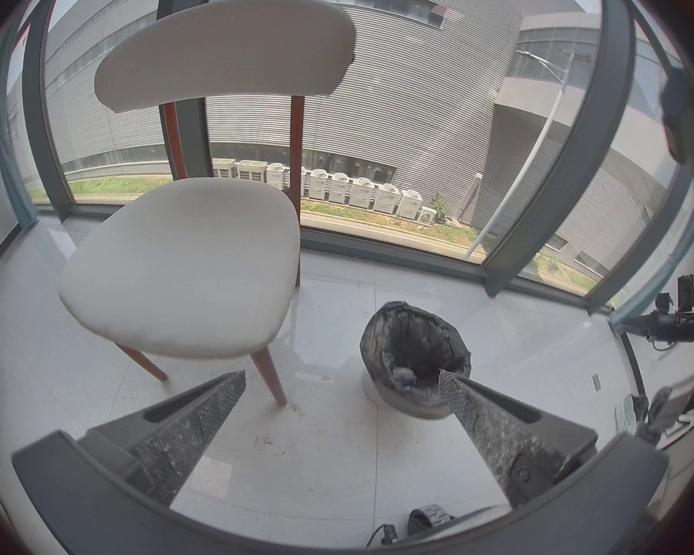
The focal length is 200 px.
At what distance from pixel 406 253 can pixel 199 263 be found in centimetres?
85.4

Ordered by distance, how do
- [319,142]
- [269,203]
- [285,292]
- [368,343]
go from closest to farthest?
[285,292], [269,203], [368,343], [319,142]

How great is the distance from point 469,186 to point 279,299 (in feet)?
2.805

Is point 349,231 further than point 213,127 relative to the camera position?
Yes

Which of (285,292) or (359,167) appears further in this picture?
(359,167)

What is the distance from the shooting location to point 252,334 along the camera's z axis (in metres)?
0.185

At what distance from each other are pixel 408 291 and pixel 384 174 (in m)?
0.478

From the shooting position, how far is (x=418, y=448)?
46.9cm

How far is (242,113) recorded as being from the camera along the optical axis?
0.534m

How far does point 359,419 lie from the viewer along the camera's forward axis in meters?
0.503

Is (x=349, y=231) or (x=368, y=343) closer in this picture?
(x=368, y=343)

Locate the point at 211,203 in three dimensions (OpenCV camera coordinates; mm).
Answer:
(-229, -127, 294)

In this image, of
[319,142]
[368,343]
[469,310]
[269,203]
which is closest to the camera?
[269,203]

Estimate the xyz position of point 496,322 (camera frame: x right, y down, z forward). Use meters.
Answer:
(0.717, 0.214, 0.847)

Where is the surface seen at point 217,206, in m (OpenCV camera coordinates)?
(-0.214, -0.118, 0.291)

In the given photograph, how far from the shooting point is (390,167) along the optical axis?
694mm

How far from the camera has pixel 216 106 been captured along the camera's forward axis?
500 mm

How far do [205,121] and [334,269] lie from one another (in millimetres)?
767

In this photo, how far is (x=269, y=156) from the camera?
663mm

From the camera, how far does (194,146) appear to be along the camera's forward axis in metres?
0.544

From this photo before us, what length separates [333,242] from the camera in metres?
0.868

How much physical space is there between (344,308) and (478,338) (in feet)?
1.937

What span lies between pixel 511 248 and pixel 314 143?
0.980 m
